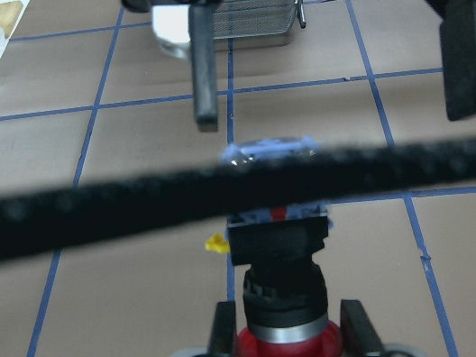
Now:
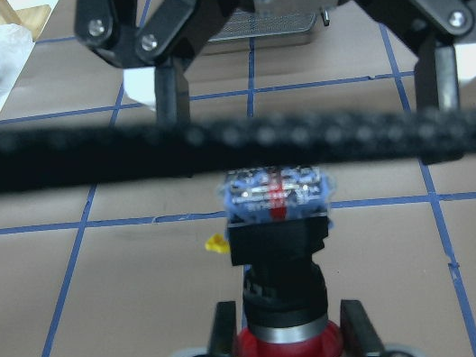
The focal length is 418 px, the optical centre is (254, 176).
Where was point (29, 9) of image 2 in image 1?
[0, 5]
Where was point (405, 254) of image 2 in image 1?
[380, 248]
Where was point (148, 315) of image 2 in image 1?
[134, 313]
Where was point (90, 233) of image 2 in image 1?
hidden
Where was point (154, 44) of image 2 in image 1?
moved
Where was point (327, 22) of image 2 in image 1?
[304, 24]
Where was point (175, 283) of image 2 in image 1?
[160, 281]
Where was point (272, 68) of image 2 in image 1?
[251, 68]
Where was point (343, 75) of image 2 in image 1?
[320, 76]
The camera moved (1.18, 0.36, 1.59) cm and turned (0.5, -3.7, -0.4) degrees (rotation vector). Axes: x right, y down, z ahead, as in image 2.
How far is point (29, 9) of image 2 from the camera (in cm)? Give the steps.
Same point in image 1: (0, 5)
Lens distortion: small
Without the rotation = (0, 5) rotated by (-0.5, 3.7, 0.4) degrees = (38, 14)
Shift in x = 38 − 29 = 9 px, too small to triangulate
Estimated depth ≈ 104.8 cm
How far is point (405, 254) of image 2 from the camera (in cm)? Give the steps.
Same point in image 1: (380, 248)
Lens distortion: small
Without the rotation = (380, 248) rotated by (-0.5, 3.7, 0.4) degrees = (410, 254)
Shift in x = 410 − 405 = 5 px, too small to triangulate
Estimated depth ≈ 49.5 cm
